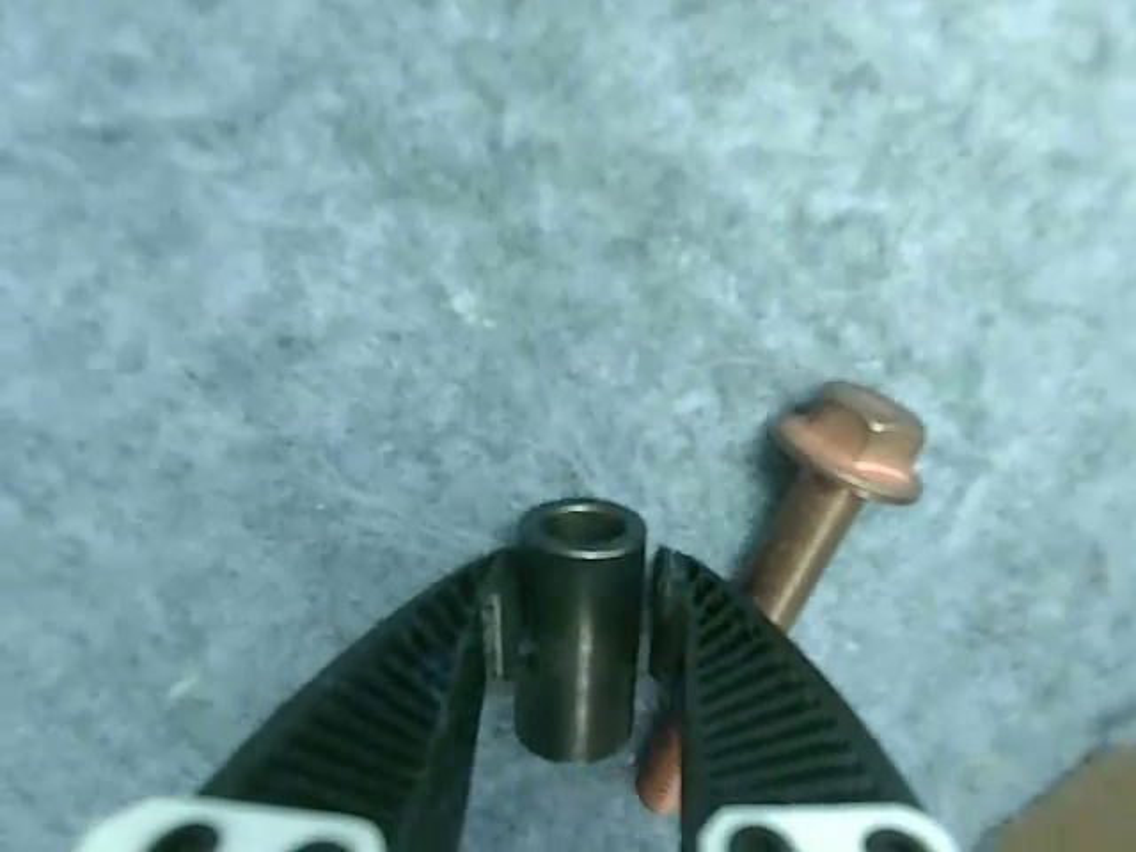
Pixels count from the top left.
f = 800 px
From this photo, how wide is the dark sleeve? In m, please.
Answer: About 0.017 metres, judging by the image.
What is the true length of the dark sleeve, not its size in pixels? In m, please.
Answer: I'd put the dark sleeve at 0.038 metres.
Give me the depth of the dark sleeve. In m, please.
Answer: It's 0.107 metres away.
Next, the distance between the dark sleeve near column 575, row 638 and the copper bolt near column 820, row 506. In m, please.
Answer: They're about 0.037 metres apart.
